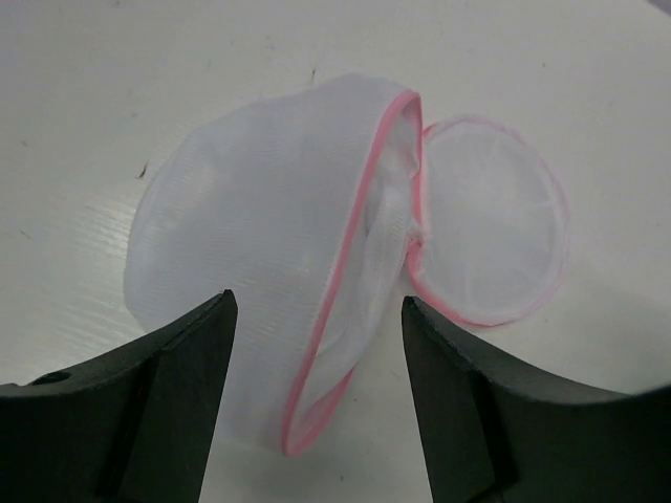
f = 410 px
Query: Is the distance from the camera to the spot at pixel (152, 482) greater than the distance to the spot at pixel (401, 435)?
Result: no
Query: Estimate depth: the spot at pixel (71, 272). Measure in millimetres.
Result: 249 mm
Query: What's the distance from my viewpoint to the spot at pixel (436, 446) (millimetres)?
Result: 102 mm
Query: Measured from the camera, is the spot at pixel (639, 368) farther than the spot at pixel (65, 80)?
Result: yes
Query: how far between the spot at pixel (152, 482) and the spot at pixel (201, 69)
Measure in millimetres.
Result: 279 mm
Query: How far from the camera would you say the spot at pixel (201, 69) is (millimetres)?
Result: 291 mm
